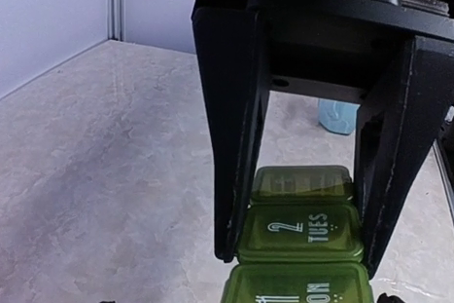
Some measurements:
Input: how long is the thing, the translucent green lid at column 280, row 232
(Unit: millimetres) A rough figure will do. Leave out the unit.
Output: 37
